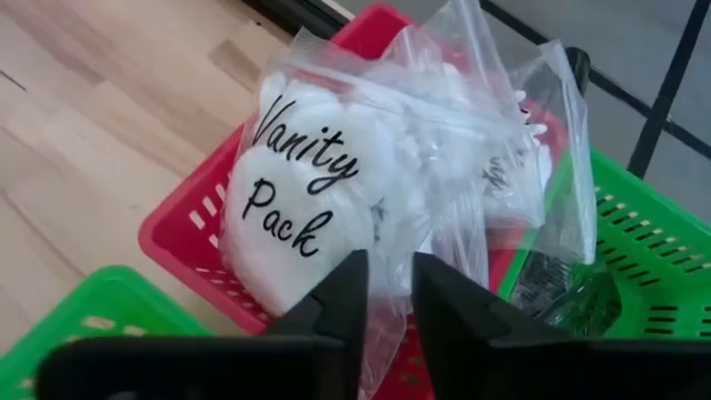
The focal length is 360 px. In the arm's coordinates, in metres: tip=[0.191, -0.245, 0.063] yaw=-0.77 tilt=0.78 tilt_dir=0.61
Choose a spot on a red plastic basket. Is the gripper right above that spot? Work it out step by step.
Red plastic basket: at (182, 240)
Spot straight below the gripper: (389, 263)
Offset right in the picture: about -0.067 m
Offset up in the picture: about 0.012 m
Picture right, in the arm's axes = (cos(yaw), sin(yaw)) = (cos(-0.77), sin(-0.77)) = (0.718, -0.696)
Picture up, in the arm's axes = (-sin(yaw), cos(yaw)) = (0.696, 0.718)
Move = offset right * picture right + offset up * picture up = -0.067 * (0.718, -0.696) + 0.012 * (0.696, 0.718) = (-0.040, 0.055) m
Goal = tip + move = (0.191, -0.245) + (-0.040, 0.055) = (0.151, -0.190) m
Distance to move = sqrt((-0.040)^2 + 0.055^2) = 0.068 m
Lined up (within 0.02 m)? 0.068 >= 0.02, so no
